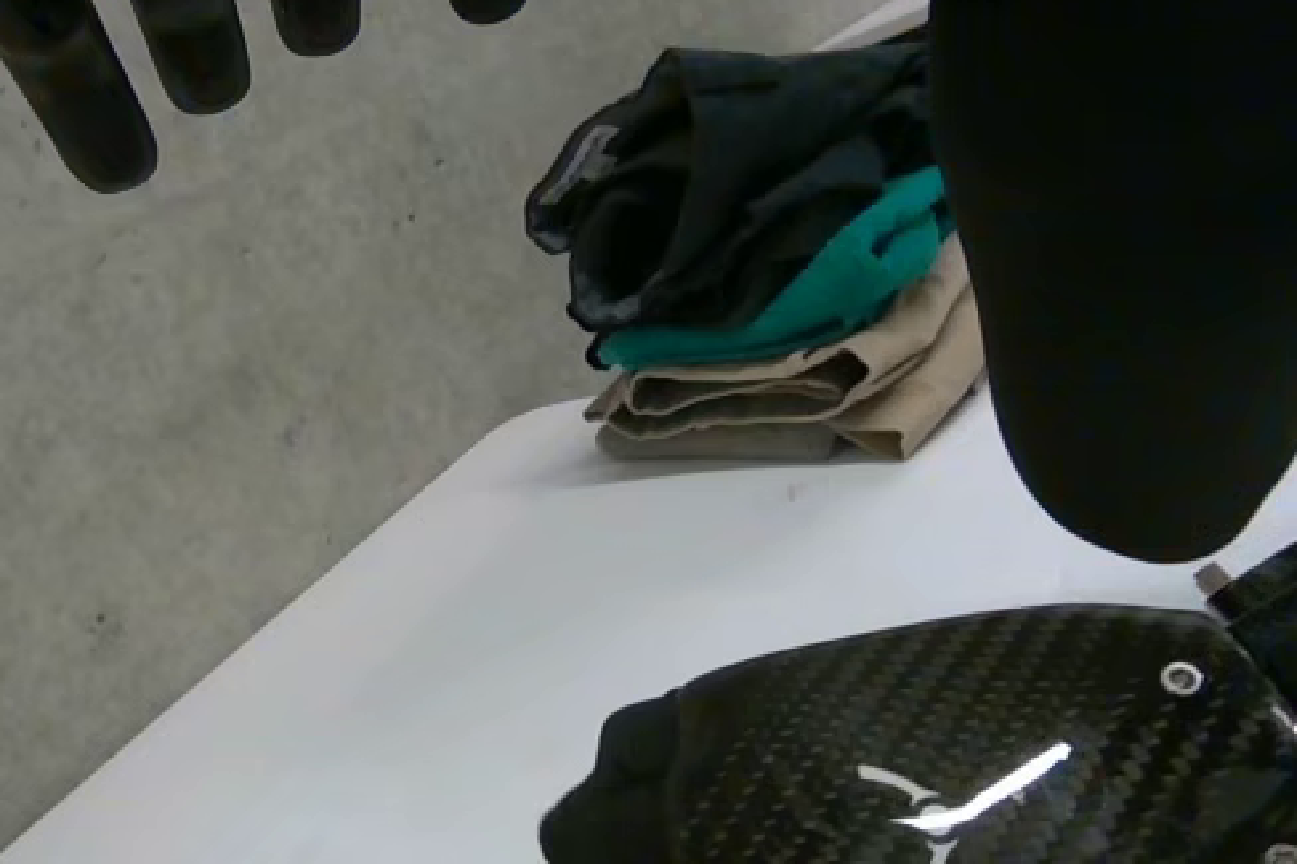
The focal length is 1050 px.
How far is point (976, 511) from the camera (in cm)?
48.7
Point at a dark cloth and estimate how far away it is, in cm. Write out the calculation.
Pixel: (689, 198)
Edge pixels: (534, 195), (887, 181)
Apparent size = √((887 - 534)² + (195 - 181)²) = 353 px
Real size ≈ 20.2 cm
Depth = focal length · real size / apparent size = 1050 · 20.2 / 353 = 60.1 cm
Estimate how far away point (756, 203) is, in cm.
56.0
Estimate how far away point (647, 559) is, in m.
0.584
